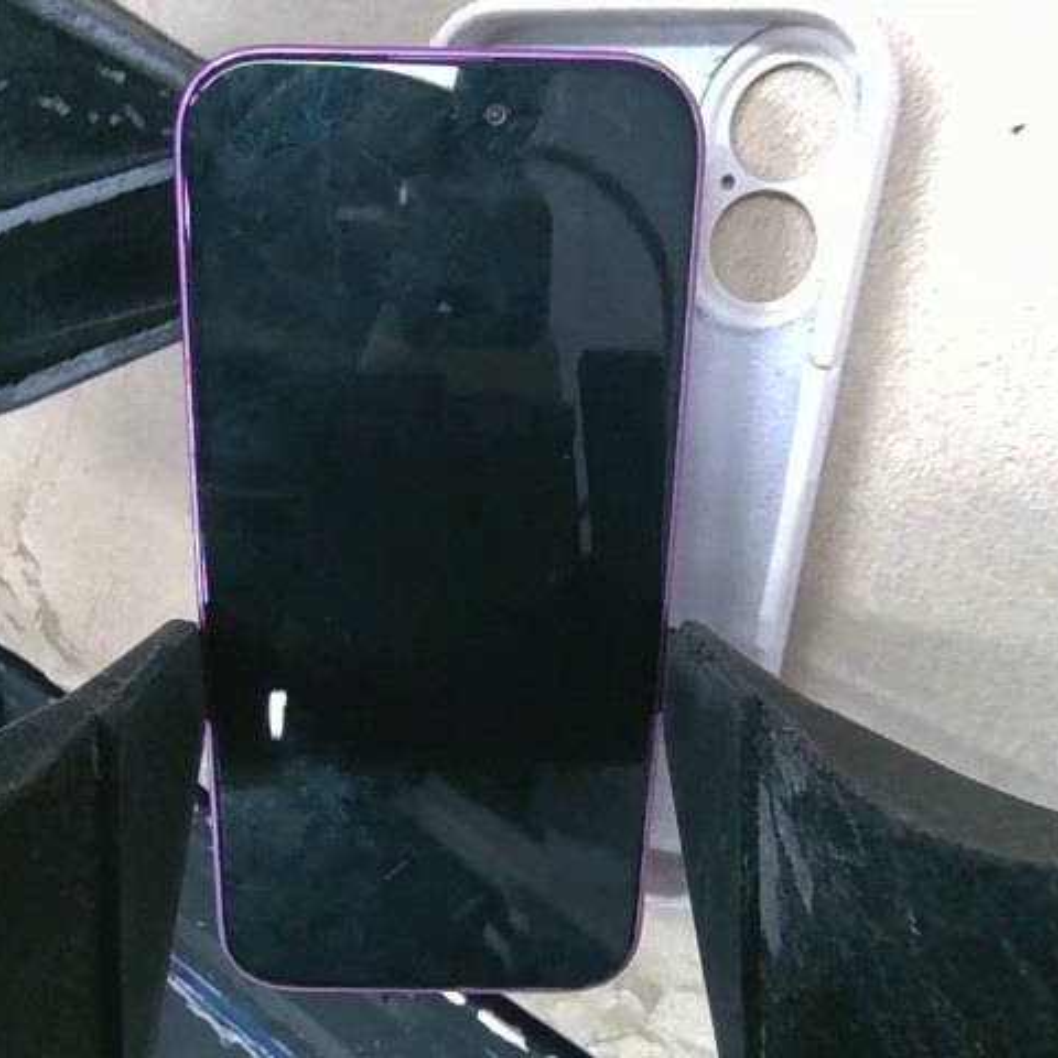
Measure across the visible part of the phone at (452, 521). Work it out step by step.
True size ≈ 6.9 cm
Endpoints: (197, 521), (671, 521)
Apparent size = 671 − 197 = 474 px
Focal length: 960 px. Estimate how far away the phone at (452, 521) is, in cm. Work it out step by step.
Depth = focal length × true size / apparent size = 960 × 6.9 / 474 = 14.0 cm
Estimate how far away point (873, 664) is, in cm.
15.5
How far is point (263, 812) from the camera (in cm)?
14.9
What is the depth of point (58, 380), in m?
0.14
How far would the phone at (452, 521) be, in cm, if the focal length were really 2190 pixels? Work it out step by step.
Depth = focal length × true size / apparent size = 2190 × 6.9 / 474 = 31.9 cm
